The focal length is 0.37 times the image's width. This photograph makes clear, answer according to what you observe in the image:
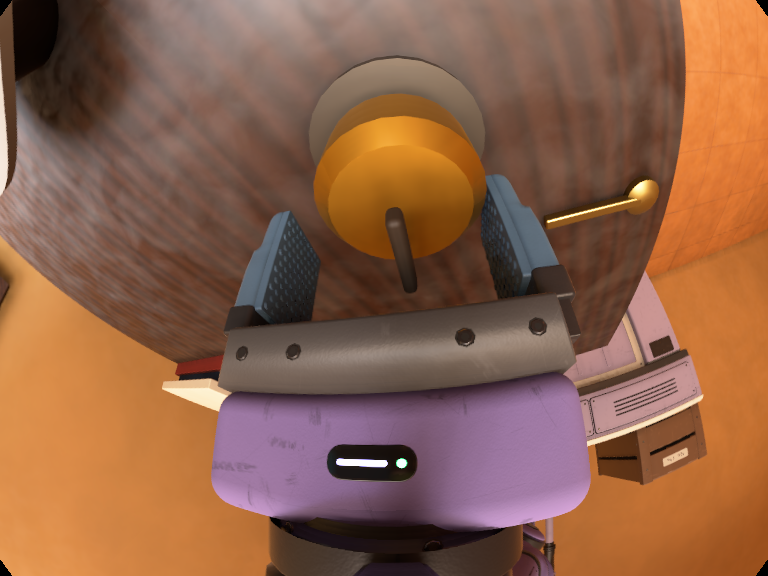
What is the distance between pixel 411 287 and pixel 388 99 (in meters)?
0.072

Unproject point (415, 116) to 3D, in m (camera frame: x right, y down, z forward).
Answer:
(0.010, -0.055, 0.079)

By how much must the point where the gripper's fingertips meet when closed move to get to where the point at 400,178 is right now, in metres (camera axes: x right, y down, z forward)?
(0.002, -0.006, -0.038)

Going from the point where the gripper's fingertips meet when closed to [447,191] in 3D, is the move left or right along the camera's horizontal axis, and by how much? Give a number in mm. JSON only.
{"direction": "right", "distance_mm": 19}

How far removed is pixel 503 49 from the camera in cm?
9.6

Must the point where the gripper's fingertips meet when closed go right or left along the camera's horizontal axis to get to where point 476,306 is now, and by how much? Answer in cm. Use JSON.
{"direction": "right", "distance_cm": 1.9}

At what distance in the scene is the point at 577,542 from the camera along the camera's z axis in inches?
33.89

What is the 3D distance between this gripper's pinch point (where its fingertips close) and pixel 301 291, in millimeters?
51

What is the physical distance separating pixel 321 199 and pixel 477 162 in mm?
59

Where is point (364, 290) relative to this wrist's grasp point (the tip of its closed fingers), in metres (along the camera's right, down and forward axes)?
(-0.021, 0.033, 0.135)

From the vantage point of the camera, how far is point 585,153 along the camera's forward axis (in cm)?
13.7

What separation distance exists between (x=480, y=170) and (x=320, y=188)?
0.192ft

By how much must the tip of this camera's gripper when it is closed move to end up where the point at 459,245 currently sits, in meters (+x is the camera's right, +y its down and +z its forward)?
(0.055, -0.002, 0.085)

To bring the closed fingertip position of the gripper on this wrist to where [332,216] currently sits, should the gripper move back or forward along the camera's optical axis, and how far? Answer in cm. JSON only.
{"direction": "back", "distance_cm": 2.4}

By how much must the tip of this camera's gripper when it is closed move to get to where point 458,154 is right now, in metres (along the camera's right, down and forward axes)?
(0.021, -0.013, -0.044)

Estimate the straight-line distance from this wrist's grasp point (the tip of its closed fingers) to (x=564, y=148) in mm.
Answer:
124

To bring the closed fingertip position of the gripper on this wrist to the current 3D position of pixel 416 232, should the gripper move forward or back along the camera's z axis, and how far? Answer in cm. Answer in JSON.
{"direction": "back", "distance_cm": 1.8}

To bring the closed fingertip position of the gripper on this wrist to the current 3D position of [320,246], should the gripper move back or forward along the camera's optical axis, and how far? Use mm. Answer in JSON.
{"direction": "forward", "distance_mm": 88}

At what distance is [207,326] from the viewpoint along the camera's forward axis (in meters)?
0.338

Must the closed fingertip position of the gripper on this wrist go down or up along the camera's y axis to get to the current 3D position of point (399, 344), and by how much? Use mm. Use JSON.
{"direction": "down", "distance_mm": 44}
